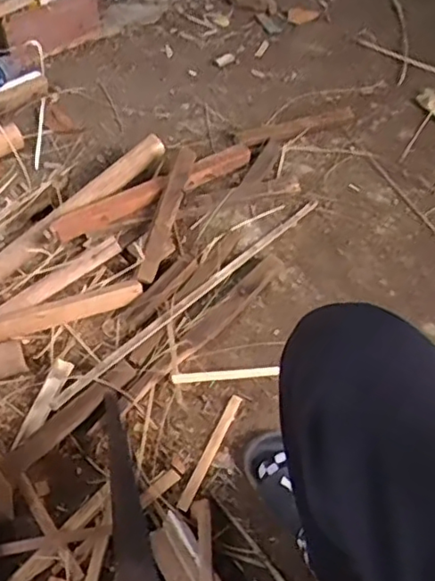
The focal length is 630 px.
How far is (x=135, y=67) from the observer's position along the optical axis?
1.291 metres

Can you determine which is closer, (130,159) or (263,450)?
(263,450)

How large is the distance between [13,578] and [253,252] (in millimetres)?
626

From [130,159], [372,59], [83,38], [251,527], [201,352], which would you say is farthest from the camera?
[372,59]

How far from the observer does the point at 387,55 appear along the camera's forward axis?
4.742 ft

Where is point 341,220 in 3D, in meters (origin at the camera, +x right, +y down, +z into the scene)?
(0.226, -0.125, 1.160)

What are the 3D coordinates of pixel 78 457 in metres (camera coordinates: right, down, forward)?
(-0.197, 0.236, 0.866)

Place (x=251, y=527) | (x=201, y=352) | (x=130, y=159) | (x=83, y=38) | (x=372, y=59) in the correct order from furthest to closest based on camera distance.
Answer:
(x=372, y=59) > (x=83, y=38) > (x=130, y=159) > (x=201, y=352) > (x=251, y=527)

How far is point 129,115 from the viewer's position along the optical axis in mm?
1227

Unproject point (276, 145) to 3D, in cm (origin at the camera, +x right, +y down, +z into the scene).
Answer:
(10.9, -26.8, 119.2)

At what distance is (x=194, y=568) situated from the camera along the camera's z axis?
0.766m

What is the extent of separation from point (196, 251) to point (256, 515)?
1.488ft

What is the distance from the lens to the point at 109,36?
134.4 cm

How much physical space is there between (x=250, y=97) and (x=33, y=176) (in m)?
0.452

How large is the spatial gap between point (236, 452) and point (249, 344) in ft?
0.592

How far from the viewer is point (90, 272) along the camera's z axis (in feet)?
3.328

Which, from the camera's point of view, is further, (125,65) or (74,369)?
(125,65)

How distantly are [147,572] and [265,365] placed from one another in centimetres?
35.5

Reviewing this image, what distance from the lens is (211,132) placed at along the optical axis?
120.1 cm

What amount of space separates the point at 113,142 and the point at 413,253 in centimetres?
58.7

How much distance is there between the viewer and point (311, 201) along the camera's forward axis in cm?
117.2

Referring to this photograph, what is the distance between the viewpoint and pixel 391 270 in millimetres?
1118
